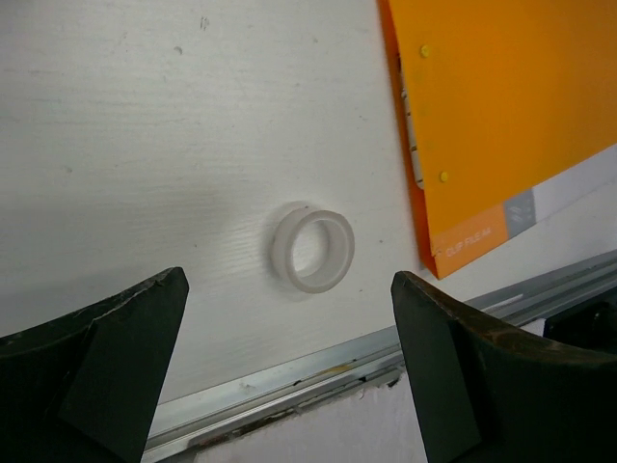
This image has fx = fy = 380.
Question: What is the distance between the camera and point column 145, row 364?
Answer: About 11.3 cm.

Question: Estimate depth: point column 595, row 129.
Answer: About 37.4 cm.

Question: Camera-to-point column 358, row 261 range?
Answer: About 26.6 cm.

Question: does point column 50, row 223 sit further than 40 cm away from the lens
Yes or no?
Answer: No.

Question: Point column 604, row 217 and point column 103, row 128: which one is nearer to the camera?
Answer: Point column 103, row 128.

